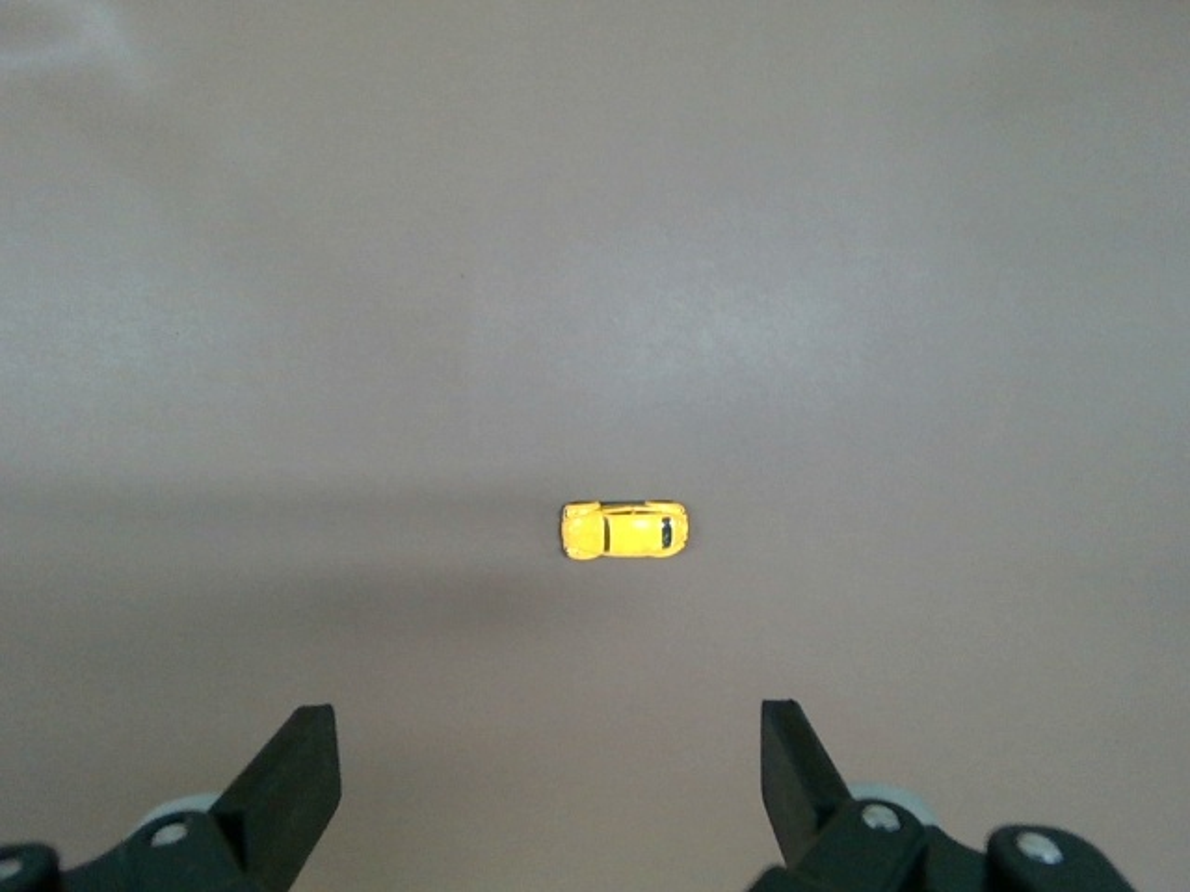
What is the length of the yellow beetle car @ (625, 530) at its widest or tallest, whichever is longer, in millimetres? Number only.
109

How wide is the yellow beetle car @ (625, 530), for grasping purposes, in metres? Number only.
0.045

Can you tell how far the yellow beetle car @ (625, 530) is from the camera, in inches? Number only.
23.6

